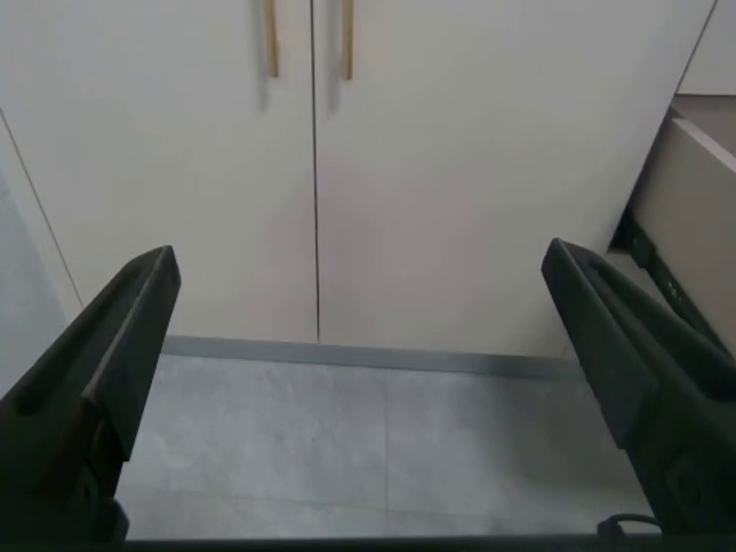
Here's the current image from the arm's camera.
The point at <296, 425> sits 88.2 cm from the camera.
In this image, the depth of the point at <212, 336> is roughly 87.4 cm.
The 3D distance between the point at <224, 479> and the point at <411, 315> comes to 41.6 cm.
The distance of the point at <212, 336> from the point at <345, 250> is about 31.4 cm.
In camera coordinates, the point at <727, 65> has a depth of 58.0 cm.
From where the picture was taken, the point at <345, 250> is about 74.9 cm away.
